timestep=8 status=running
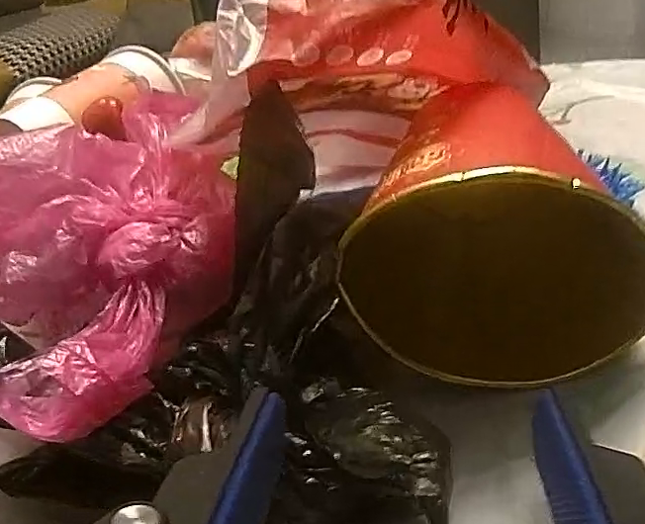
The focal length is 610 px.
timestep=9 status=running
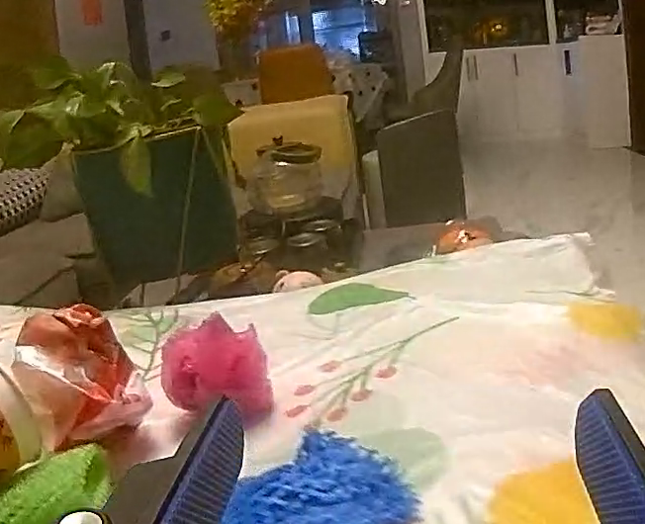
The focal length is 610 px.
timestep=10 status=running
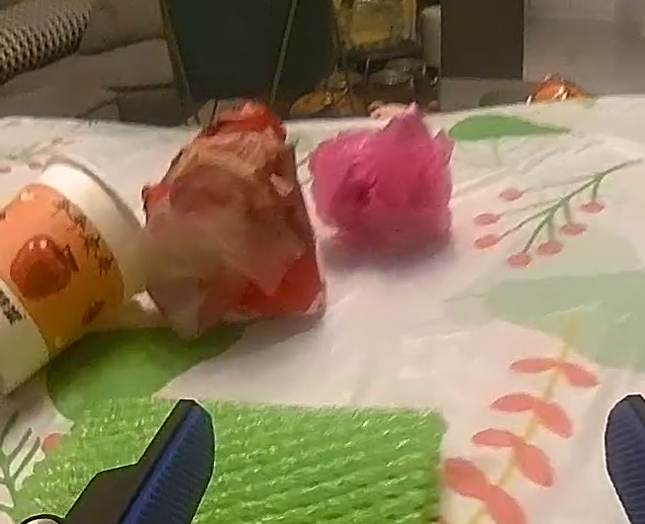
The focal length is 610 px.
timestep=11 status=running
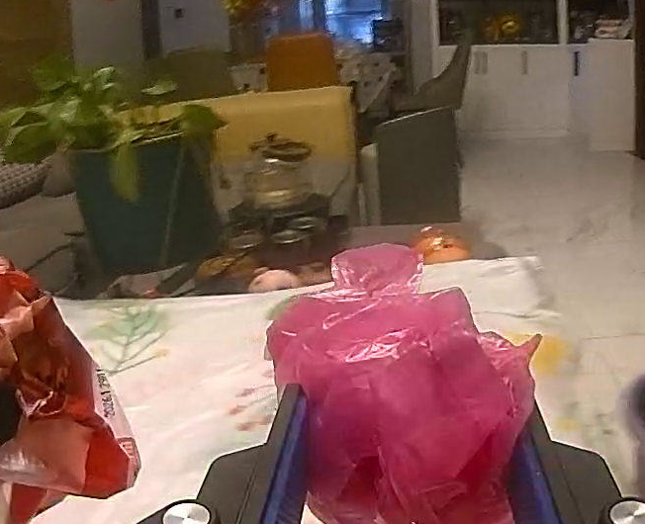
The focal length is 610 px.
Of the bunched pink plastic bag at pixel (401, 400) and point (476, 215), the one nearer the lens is the bunched pink plastic bag at pixel (401, 400).
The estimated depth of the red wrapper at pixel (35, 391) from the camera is 7 in.
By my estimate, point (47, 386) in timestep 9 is 11 in from the camera.
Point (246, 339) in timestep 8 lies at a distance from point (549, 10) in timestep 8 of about 191 in.
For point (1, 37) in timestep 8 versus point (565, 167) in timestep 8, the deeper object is point (1, 37) in timestep 8.
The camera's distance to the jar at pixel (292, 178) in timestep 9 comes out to 41 in.
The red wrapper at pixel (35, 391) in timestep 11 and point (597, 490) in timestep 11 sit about 6 in from each other.
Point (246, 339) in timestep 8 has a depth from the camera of 6 in.
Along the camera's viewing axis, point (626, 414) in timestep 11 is 10 in out.
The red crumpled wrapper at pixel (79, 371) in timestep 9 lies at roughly 12 in from the camera.
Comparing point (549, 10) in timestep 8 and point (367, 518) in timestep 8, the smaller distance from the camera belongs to point (367, 518) in timestep 8.
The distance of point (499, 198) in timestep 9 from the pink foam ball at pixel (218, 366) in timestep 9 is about 113 in.
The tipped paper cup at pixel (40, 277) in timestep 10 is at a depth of 8 in.
